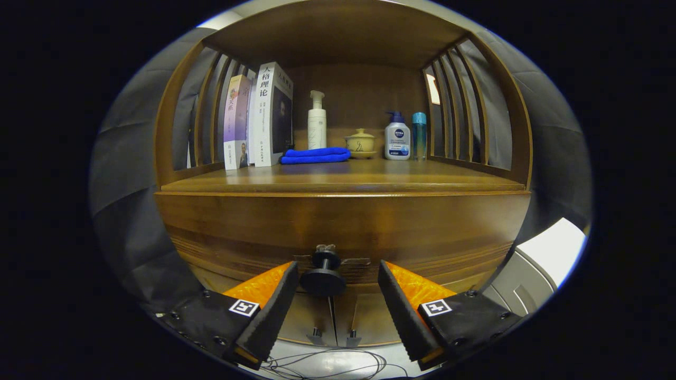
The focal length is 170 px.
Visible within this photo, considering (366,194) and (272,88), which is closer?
(366,194)

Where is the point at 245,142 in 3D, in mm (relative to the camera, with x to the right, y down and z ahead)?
(-204, -131, 307)

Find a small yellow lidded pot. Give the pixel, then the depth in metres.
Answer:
[360,142], 0.383 metres

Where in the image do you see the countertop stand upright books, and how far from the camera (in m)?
[264, 119], 0.275 m

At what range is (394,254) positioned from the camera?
164 millimetres

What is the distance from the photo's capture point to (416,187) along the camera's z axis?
148 mm

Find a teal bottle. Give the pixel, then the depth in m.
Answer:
[419,134], 0.375 m

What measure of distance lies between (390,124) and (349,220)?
336 millimetres

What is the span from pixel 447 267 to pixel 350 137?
354mm

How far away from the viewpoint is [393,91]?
16.36 inches

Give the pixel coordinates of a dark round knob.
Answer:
[323, 277]

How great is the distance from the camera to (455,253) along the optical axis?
0.541 feet

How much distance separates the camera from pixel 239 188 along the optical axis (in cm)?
15.4

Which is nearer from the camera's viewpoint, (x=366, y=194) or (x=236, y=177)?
(x=366, y=194)

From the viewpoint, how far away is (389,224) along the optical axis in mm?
155

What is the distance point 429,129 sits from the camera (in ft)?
1.419

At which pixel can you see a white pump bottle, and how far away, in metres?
[317,121], 0.359 metres

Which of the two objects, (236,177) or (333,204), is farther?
(236,177)

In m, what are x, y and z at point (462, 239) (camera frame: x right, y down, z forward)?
(0.138, 0.056, 0.159)

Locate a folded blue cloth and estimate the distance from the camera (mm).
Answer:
[315,155], 332 mm

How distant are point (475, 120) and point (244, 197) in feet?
1.355

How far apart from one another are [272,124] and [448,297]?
37.9 cm

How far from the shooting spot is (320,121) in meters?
0.361
